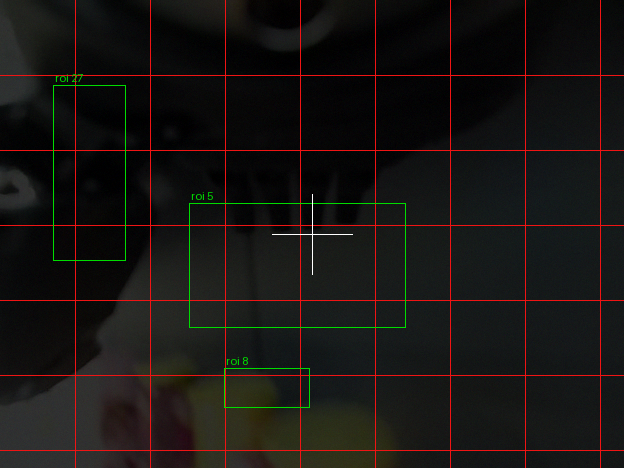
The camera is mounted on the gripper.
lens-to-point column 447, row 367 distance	27.2 centimetres
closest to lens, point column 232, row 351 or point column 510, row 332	point column 510, row 332
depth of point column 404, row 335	30.4 centimetres
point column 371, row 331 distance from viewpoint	33.1 centimetres
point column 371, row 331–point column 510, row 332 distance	13.4 centimetres
